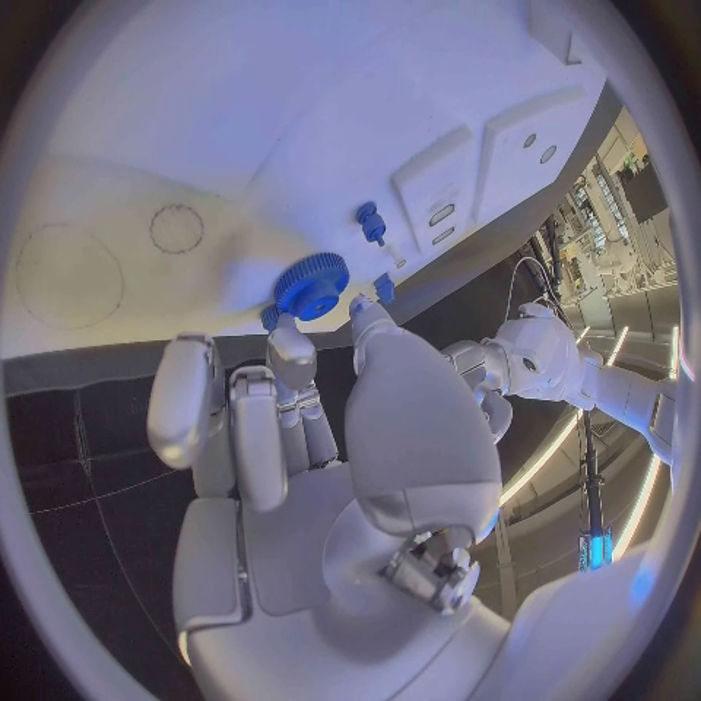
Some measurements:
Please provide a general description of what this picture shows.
A white robotic hand reaches toward blue plastic parts, including a toothed wheel, near the edge of a pale work surface, with another robotic arm visible to the right.
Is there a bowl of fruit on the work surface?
No, there is not.
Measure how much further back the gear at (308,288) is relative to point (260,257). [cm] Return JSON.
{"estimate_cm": 3.1}
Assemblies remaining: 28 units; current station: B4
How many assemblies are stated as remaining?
There are 28 units remaining.
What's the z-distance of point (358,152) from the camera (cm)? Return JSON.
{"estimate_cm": 7.3}
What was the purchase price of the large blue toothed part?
The photo cannot tell that.
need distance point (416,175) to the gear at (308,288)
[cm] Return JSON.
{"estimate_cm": 9.2}
